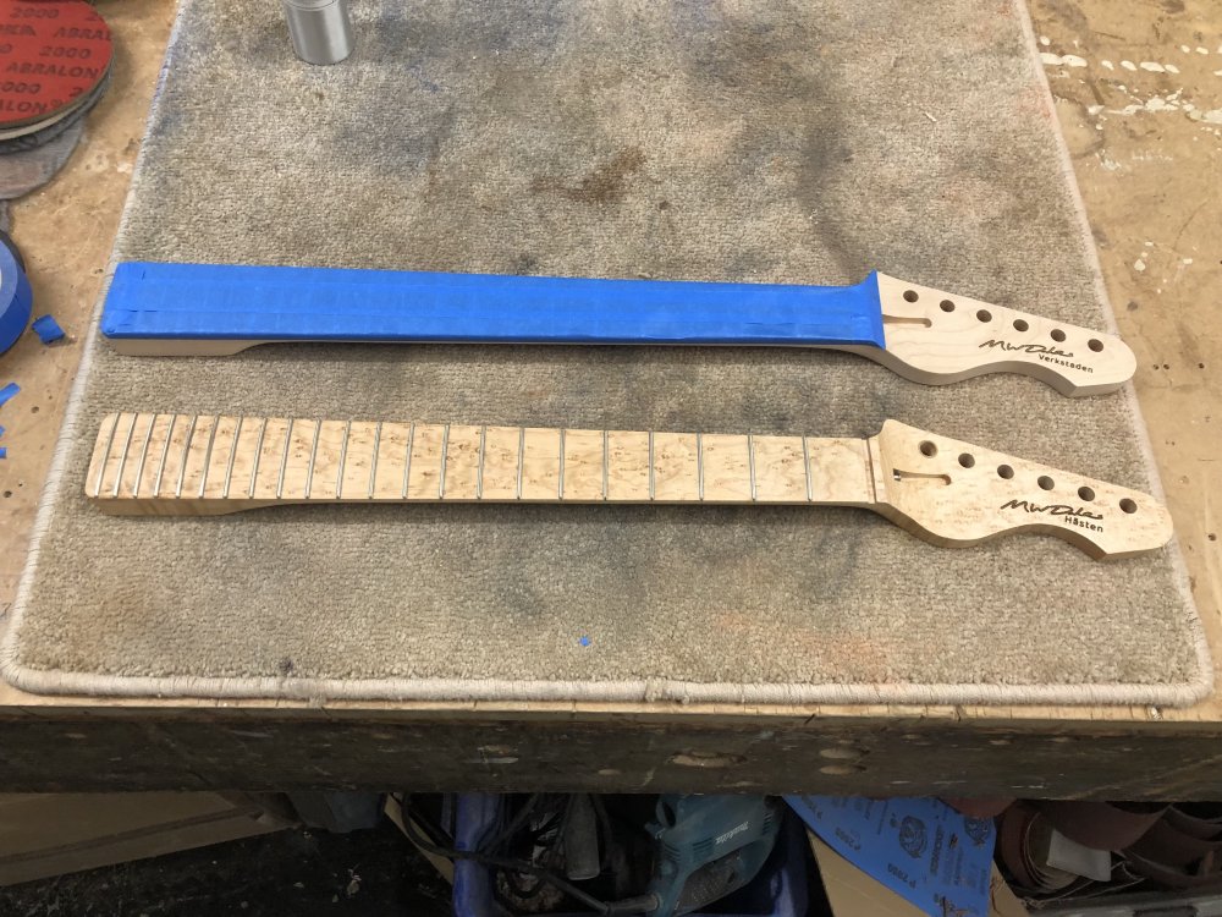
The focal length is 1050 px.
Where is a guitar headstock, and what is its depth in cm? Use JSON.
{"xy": [1005, 497], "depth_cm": 61.3}
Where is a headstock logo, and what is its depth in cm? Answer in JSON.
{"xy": [1039, 353], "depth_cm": 65.7}
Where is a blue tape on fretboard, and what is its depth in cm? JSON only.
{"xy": [480, 305], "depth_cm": 65.4}
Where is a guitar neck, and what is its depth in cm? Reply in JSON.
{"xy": [606, 471], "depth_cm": 60.7}
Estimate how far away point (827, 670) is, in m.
0.581
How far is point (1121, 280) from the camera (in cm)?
72.1
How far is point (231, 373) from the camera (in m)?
0.649
